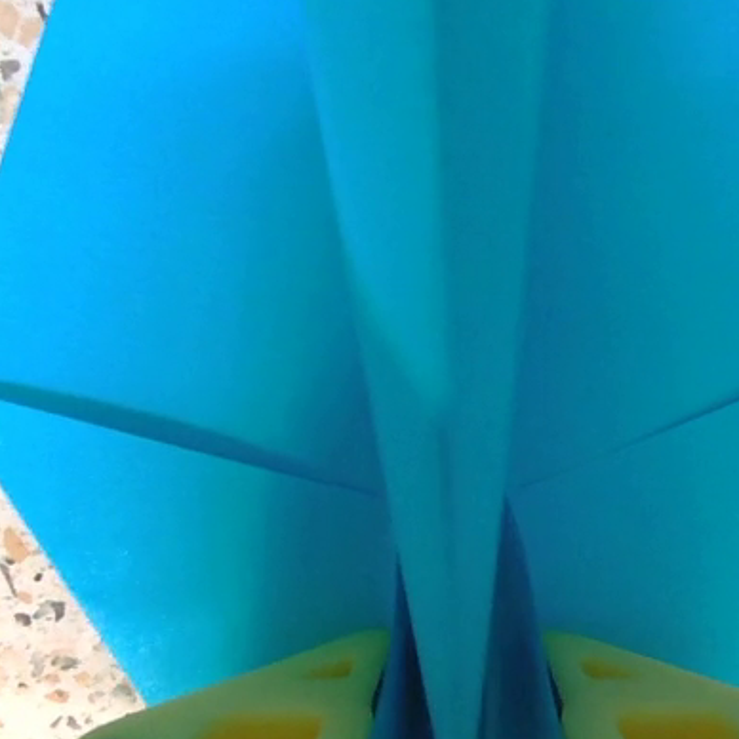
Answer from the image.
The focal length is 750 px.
what's the forward distance to the paper plane at (206, 290) from the fingertips along the gripper's pointing direction
1.0 centimetres
camera image wise should i go up or down to be aiming at the paper plane at (206, 290)
up
To get my fingers lined up with the paper plane at (206, 290), which way and how far do I move sideways?
2.9 centimetres to the left
